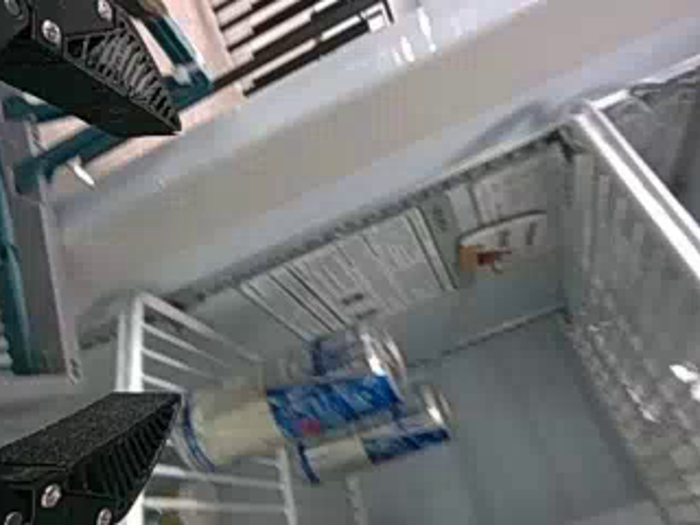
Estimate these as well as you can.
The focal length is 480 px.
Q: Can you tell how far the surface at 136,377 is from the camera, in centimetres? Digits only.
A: 26.5
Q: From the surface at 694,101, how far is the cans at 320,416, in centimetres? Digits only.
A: 29.4
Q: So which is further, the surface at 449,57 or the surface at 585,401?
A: surface at 585,401
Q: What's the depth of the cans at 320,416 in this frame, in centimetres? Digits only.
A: 25.5
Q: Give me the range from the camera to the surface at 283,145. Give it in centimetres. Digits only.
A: 25.2
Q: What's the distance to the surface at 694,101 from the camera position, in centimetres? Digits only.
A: 28.9
